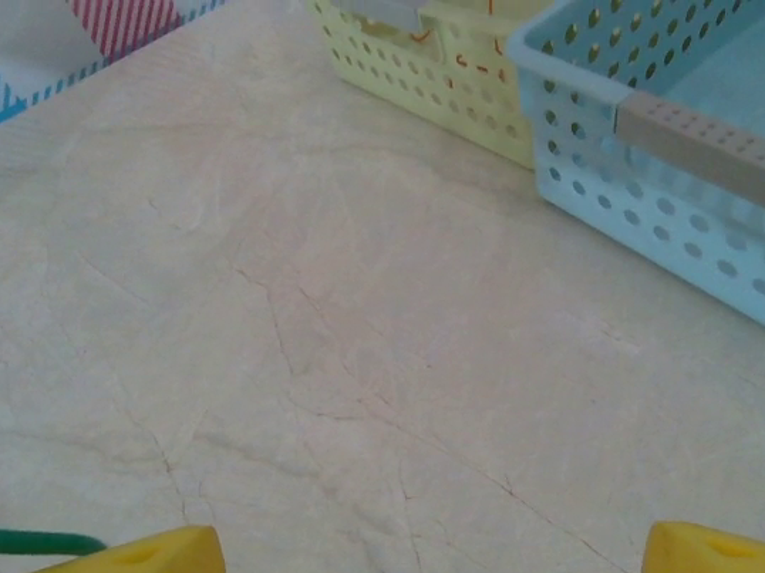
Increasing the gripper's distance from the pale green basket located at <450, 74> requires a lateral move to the left.
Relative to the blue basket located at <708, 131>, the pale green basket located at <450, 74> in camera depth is farther.
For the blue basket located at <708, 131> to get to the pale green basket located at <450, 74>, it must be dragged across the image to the left.
